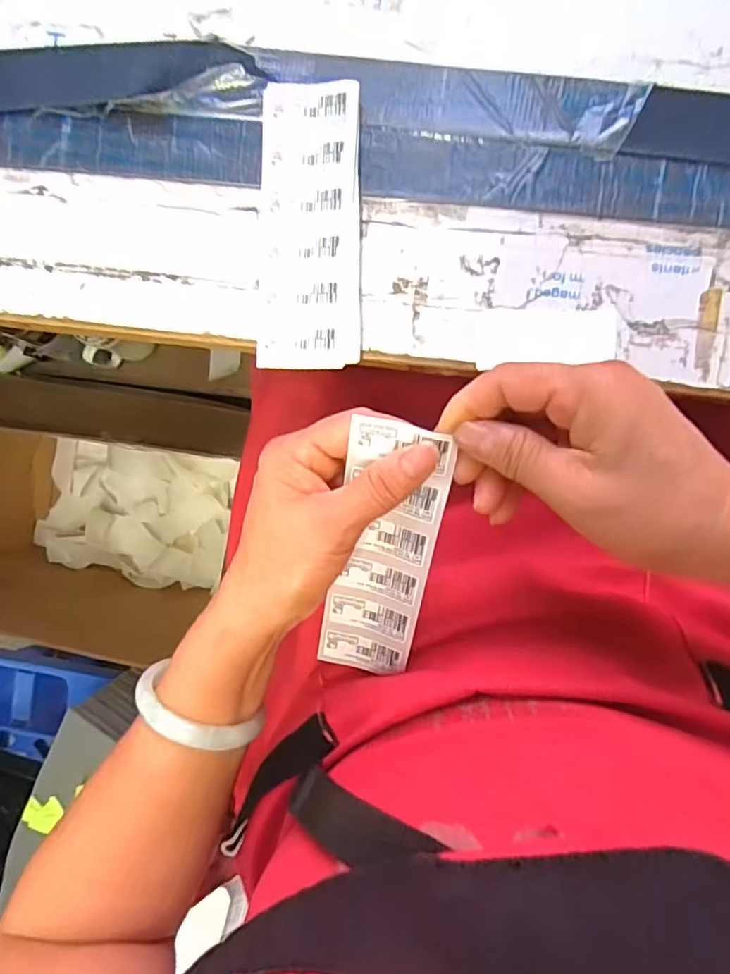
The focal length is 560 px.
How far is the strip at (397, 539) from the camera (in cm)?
29.0
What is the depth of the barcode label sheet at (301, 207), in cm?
31.8
